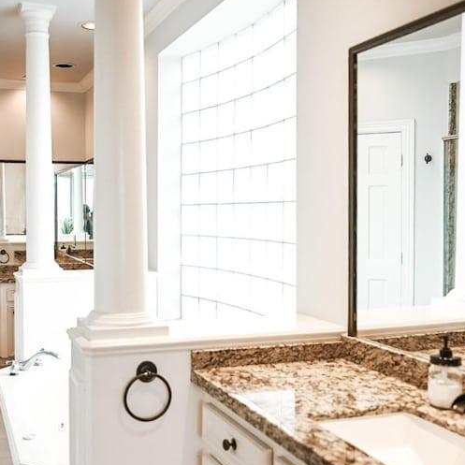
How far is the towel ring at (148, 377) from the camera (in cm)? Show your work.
Edges: (147, 360), (147, 424)
Real size ≈ 18.9 cm
Size in the image = 424 - 360 = 64 px
Focal length ≈ 730 px
Depth = focal length × real size / size in the image = 730 × 18.9 / 64 = 215.6 cm
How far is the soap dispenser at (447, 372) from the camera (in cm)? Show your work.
Edges: (445, 335), (445, 410)
Real size ≈ 18.3 cm
Size in the image = 410 - 335 = 75 px
Depth = focal length × real size / size in the image = 730 × 18.3 / 75 = 178.1 cm
